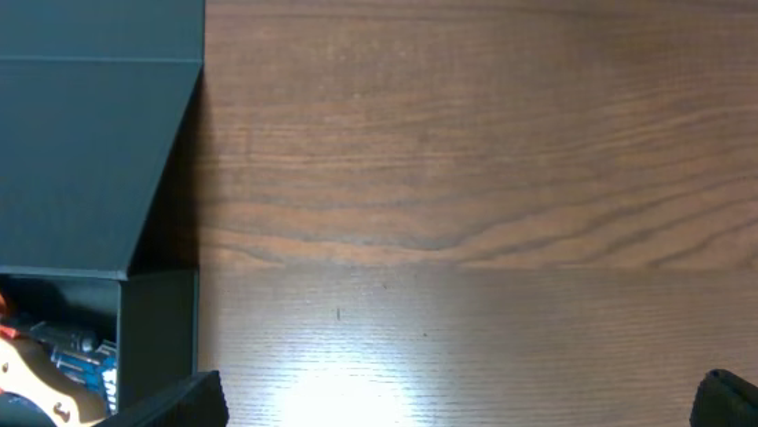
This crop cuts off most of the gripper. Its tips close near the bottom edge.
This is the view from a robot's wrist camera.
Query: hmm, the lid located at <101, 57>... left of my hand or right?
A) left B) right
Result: A
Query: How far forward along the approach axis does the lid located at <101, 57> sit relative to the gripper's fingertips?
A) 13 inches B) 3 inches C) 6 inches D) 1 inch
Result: A
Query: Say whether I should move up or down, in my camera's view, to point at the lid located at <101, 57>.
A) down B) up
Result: B
